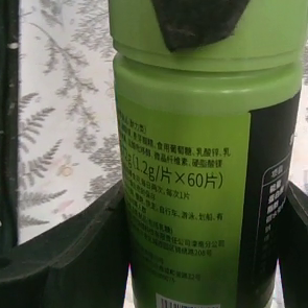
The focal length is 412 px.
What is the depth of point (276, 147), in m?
0.104
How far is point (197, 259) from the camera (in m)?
0.109
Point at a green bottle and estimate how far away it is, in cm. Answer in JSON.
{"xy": [189, 121], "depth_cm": 9.3}
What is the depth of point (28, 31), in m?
0.364
